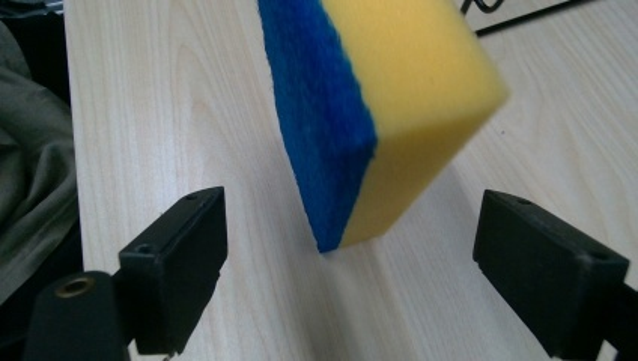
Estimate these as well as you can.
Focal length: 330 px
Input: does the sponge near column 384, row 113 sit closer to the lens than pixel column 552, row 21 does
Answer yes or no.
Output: yes
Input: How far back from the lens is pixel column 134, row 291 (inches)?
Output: ~2.5 inches
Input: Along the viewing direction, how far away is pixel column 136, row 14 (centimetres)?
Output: ~21.0 centimetres
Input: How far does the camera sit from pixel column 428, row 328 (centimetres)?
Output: ~14.5 centimetres
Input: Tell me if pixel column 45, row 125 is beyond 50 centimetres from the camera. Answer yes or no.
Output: no
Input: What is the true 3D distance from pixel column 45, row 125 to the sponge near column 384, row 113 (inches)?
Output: ~12.9 inches
